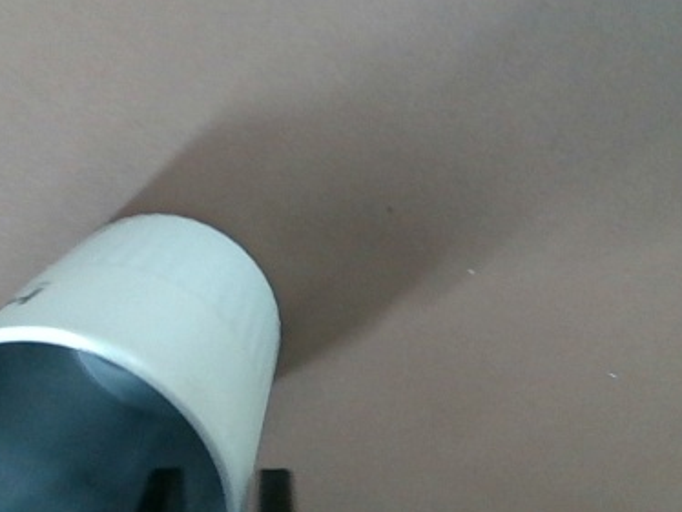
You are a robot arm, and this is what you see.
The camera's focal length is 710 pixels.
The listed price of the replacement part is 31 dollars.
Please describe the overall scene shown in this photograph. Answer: A cylindrical object with a dark, hollow interior is partly visible at the lower left, on a plain brownish surface. It casts a broad shadow towards the upper right, and a few tiny specks are scattered on the surface. Small dark shapes, probably the gripper's fingertips, appear at the bottom edge.
From where this photo was taken, how far away is the spot at pixel (x=177, y=288)? Answer in cm. Return JSON. Answer: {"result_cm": 16.6}
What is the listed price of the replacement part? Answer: 31 dollars.
Am I right that the spot at pixel (x=562, y=0) is closer to the camera than the cup at (x=172, y=319), or not? Return JSON. Answer: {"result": false}
What's the distance to the spot at pixel (x=196, y=124) from the camera position? Answer in cm. Return JSON. Answer: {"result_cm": 21.1}
Let me know the depth of the spot at pixel (x=119, y=481). Answer in cm. Return JSON. Answer: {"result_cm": 19.2}
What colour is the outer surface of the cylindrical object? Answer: The outer surface of the cylindrical object is white.
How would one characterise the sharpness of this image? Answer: Somewhat soft and slightly blurry.
